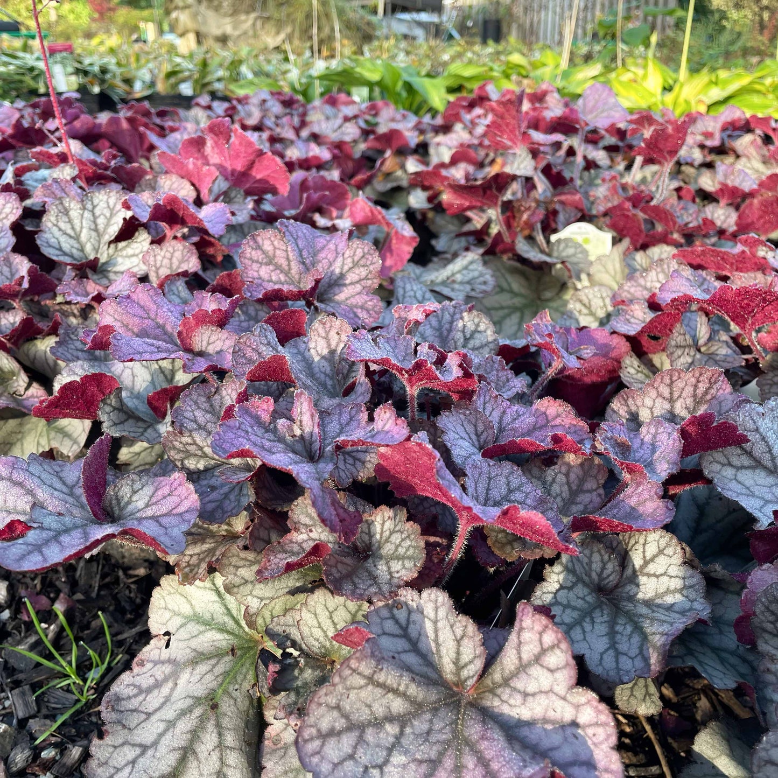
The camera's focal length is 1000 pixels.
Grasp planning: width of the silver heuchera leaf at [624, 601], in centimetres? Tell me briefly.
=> About 8.1 centimetres, judging by the image.
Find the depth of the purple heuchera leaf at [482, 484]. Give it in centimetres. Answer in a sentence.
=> It's 45.8 centimetres away.
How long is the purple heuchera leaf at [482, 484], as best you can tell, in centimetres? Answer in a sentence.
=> My estimate is 9.7 centimetres.
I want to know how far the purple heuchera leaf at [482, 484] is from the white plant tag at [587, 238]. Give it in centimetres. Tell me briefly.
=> Just about 39.6 centimetres.
